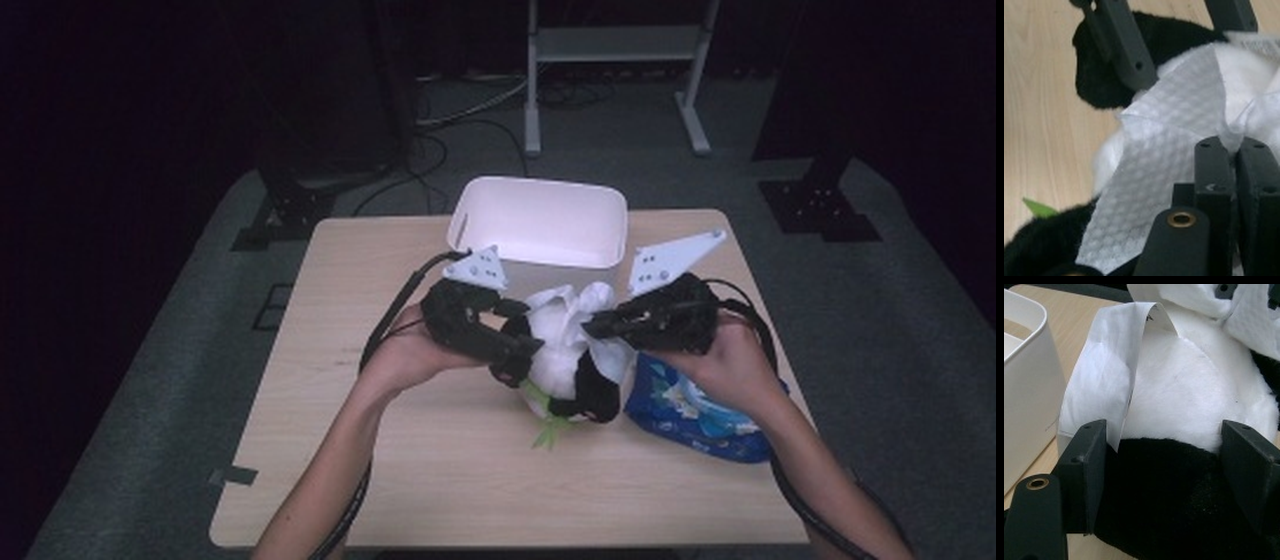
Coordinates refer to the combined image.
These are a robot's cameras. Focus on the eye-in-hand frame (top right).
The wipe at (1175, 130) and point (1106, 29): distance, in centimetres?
5.3 cm
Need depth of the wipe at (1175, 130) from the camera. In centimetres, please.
11.7 cm
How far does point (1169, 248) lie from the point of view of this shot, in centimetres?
6.1 cm
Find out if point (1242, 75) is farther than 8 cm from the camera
yes
